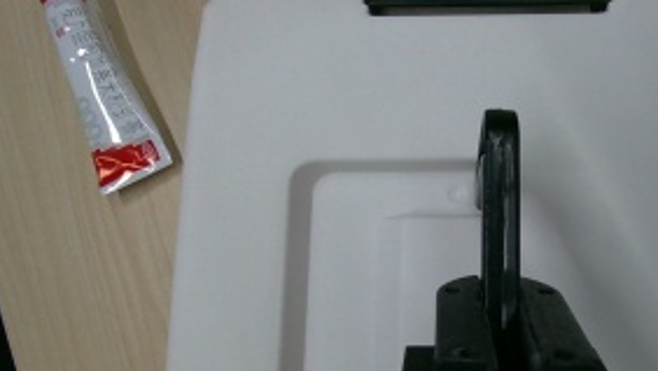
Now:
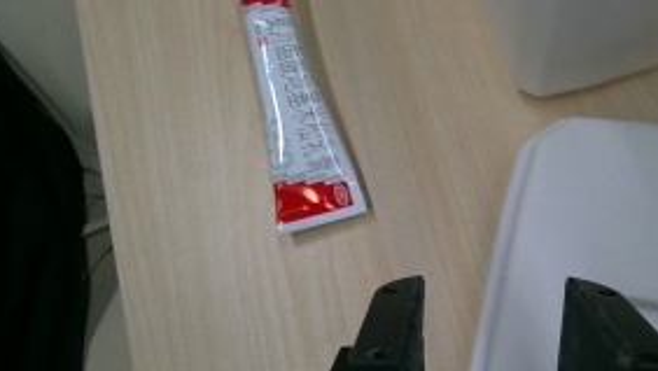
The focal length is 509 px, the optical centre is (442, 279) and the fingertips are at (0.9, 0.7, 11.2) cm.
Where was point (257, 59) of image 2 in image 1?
[60, 49]
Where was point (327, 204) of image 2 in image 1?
[139, 162]
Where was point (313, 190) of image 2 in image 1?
[125, 152]
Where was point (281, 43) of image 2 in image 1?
[76, 30]
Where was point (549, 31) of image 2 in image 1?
out of view
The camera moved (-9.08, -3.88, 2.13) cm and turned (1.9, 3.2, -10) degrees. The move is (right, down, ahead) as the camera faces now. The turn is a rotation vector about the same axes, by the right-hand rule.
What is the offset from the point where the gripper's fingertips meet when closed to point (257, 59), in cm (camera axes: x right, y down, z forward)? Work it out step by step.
In image 1: (60, 49)
Lens distortion: small
Corrected for the turn = (60, 49) rotated by (-1.9, -3.2, 10) degrees = (67, -7)
Disparity in x = 67 - 257 = -190 px
Pixels from centre = 67 - 442 = -375 px
Depth = (focal length * move right - pixels from centre * move ahead) / disparity = (509 * (-9.08) - (-375) * 2.13) / (-190) = (-4621.72 - (-798.75)) / (-190) = -3822.97 / (-190) = 20.1 cm
Right of the camera = (x - centre x) * depth / focal length = (257 - 442) * 20.1 / 509 = -7.3 cm
Down from the camera = (y - centre y) * depth / focal length = (59 - 279) * 20.1 / 509 = -8.7 cm
Offset = (right, down, depth) - fingertips = (-7.3, -8.7, 20.1) - (0.9, 0.7, 11.2) = (-8.2, -9.4, 8.9) cm
If I closed now, would that point be between the fingertips? no
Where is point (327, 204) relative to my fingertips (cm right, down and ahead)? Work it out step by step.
In image 1: (139, 162)
Lens distortion: small
Corrected for the turn = (139, 162) rotated by (-1.9, -3.2, 10) degrees = (127, 121)
Disparity in x = 127 - 327 = -200 px
Pixels from centre = 127 - 442 = -315 px
Depth = (focal length * move right - pixels from centre * move ahead) / disparity = (509 * (-9.08) - (-315) * 2.13) / (-200) = (-4621.72 - (-670.95)) / (-200) = -3950.77 / (-200) = 19.8 cm
Right of the camera = (x - centre x) * depth / focal length = (327 - 442) * 19.8 / 509 = -4.5 cm
Down from the camera = (y - centre y) * depth / focal length = (204 - 279) * 19.8 / 509 = -2.9 cm
Offset = (right, down, depth) - fingertips = (-4.5, -2.9, 19.8) - (0.9, 0.7, 11.2) = (-5.4, -3.6, 8.6) cm
If I closed now, would that point be between the fingertips? no
